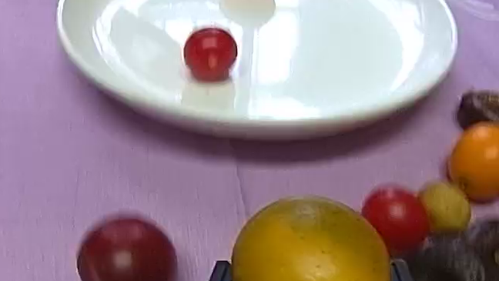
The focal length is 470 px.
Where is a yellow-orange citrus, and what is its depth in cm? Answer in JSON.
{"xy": [311, 272], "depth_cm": 9.8}
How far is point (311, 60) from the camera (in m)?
0.291
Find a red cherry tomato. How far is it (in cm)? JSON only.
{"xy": [208, 52], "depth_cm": 24.5}
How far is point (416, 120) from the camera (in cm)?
27.6
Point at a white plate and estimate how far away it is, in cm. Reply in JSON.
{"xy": [361, 52], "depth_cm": 30.3}
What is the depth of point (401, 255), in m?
0.200
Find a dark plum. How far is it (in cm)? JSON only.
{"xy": [126, 267], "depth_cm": 15.5}
